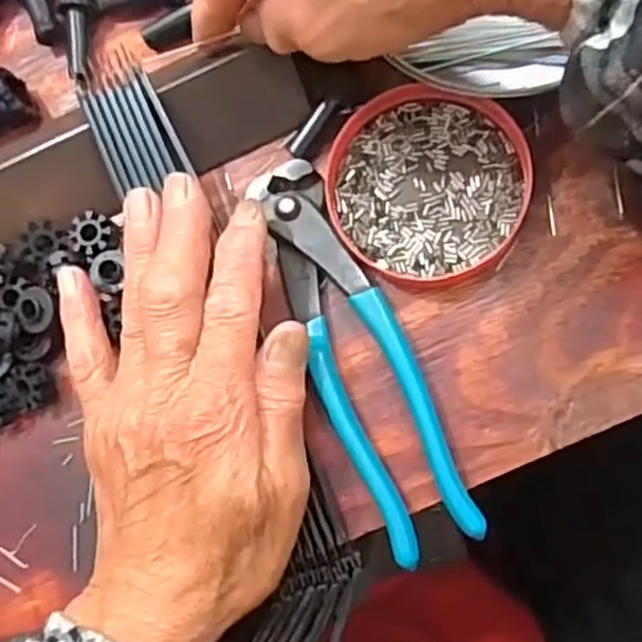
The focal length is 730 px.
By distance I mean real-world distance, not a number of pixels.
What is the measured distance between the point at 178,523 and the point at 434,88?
0.191m

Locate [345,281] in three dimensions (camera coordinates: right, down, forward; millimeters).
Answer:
(11, -15, 291)

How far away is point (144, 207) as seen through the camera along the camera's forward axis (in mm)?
288

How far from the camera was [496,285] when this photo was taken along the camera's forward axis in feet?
0.951

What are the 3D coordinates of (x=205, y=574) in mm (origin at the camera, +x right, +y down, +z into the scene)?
(-38, 86, 251)

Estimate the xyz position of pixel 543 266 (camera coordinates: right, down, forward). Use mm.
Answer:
(90, -22, 287)

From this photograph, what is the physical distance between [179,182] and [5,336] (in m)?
0.097

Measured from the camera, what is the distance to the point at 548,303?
28.5 centimetres

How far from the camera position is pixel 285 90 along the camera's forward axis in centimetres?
30.8

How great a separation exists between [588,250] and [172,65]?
0.609ft

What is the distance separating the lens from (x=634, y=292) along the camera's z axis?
278 millimetres

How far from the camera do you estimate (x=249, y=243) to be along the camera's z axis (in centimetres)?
27.6

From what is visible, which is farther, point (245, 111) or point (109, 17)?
point (109, 17)

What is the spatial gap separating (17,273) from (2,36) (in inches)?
4.85

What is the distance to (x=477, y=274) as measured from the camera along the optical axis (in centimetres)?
29.0

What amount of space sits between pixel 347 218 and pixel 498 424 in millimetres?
102

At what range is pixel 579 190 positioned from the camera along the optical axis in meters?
0.289

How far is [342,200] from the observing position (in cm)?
30.1
